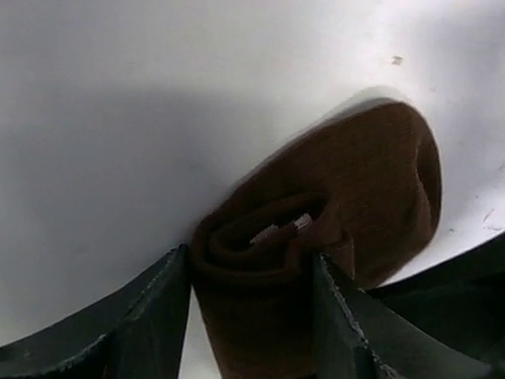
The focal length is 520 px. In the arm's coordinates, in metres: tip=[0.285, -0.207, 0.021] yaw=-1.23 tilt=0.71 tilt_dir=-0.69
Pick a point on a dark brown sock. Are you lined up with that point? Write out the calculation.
Dark brown sock: at (351, 194)
Where the gripper would land if it went straight down: (248, 261)
Error right in the image ≈ 0.042 m
Error up in the image ≈ 0.008 m
Image right, in the arm's axes = (cos(yaw), sin(yaw)) = (cos(-1.23), sin(-1.23)) = (0.334, -0.942)
Image up, in the arm's axes = (-sin(yaw), cos(yaw)) = (0.942, 0.334)
Move = error right × image right + error up × image up = 0.042 × (0.334, -0.942) + 0.008 × (0.942, 0.334) = (0.022, -0.037) m
Goal = tip + move = (0.285, -0.207) + (0.022, -0.037) = (0.307, -0.244) m
Distance to move = √(0.022² + (-0.037)²) = 0.043 m
Lined up (within 0.02 m)? 0.043 ≥ 0.02, so no
